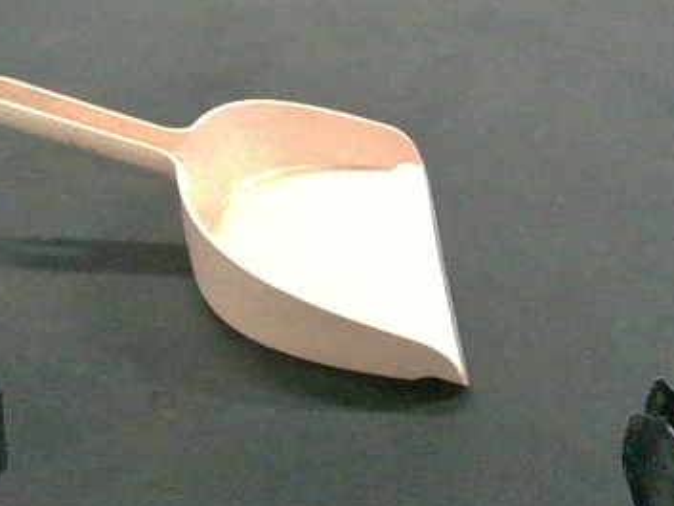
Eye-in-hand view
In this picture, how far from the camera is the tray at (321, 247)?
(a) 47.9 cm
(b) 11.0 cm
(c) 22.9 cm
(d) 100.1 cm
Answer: (a) 47.9 cm
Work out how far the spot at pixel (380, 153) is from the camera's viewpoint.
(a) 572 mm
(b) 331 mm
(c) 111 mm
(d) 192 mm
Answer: (a) 572 mm
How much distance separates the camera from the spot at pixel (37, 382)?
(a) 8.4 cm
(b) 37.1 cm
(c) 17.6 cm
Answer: (b) 37.1 cm
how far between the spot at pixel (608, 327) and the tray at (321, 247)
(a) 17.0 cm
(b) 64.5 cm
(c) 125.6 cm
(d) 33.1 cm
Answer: (a) 17.0 cm
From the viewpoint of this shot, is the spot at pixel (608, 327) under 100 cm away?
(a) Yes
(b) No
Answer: (a) Yes
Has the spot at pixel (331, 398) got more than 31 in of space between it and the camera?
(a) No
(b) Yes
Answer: (a) No
